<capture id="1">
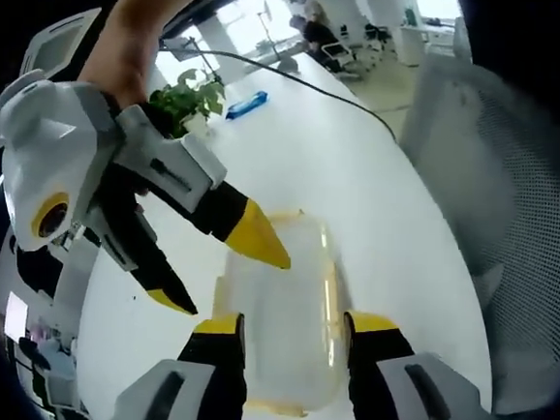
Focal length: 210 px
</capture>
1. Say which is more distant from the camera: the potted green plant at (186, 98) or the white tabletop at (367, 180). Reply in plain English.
The farther one is the potted green plant.
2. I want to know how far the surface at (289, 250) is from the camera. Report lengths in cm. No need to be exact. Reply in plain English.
27 cm from the camera.
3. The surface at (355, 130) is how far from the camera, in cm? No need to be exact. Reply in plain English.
About 37 cm.
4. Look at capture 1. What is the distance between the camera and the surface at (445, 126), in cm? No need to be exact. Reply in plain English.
It's 21 cm away.
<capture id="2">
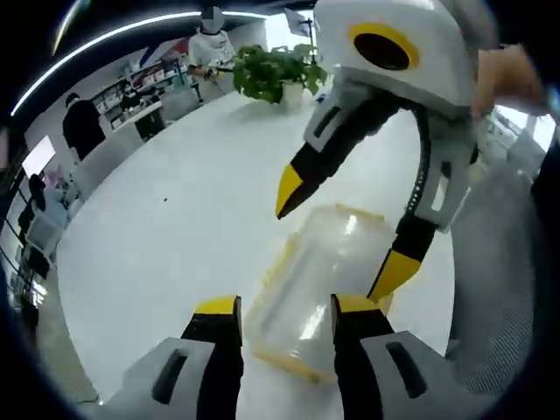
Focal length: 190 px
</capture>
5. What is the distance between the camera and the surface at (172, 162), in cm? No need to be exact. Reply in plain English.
Close to 49 cm.
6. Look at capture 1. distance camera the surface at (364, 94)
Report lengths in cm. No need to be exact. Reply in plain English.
I'd say 213 cm.
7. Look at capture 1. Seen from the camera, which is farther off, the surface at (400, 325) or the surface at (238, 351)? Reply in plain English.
It would be the surface at (400, 325).
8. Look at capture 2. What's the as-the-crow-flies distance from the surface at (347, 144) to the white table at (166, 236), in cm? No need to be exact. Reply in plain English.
roughly 34 cm
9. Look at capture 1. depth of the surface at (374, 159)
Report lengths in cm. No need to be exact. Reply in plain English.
The surface at (374, 159) sits about 30 cm away.
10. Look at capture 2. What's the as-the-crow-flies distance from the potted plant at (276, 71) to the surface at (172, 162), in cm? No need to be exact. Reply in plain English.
46 cm
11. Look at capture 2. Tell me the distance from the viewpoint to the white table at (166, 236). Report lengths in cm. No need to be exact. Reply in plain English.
Estimated at 30 cm.
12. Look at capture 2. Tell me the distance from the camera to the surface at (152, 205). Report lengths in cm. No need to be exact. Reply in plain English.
37 cm.
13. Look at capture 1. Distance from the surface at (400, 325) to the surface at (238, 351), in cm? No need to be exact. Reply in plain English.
17 cm
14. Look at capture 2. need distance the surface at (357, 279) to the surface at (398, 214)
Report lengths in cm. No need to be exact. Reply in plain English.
I get 15 cm.
